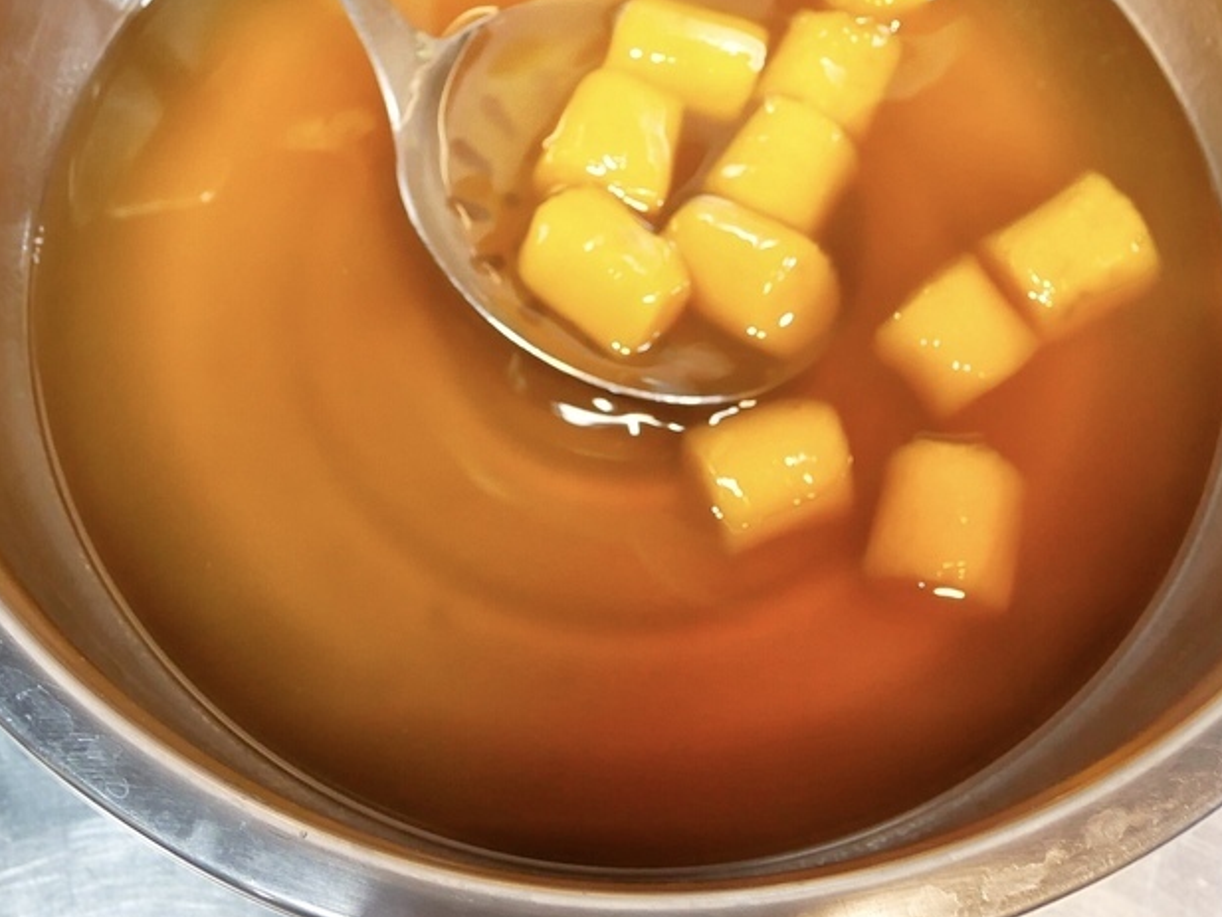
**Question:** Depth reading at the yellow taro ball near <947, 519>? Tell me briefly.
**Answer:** Around 43.9 cm.

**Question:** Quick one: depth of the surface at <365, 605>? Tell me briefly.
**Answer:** About 43.9 cm from the camera.

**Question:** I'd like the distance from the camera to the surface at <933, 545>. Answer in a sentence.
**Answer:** It's 43.8 cm away.

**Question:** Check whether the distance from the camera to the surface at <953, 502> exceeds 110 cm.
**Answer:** no

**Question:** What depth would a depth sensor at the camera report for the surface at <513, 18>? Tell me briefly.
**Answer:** About 49.8 cm.

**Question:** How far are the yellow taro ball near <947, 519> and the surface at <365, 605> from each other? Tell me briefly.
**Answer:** 10.3 cm or so.

